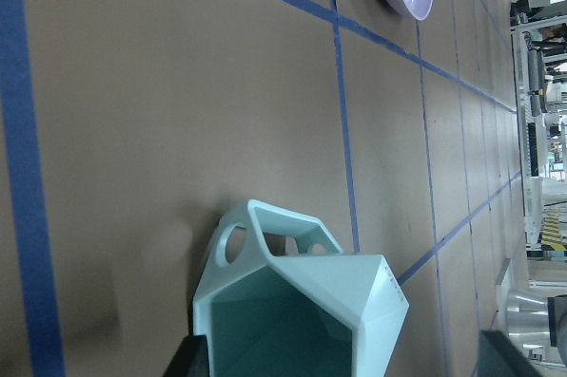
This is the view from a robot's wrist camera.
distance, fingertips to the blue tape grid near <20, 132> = 13 cm
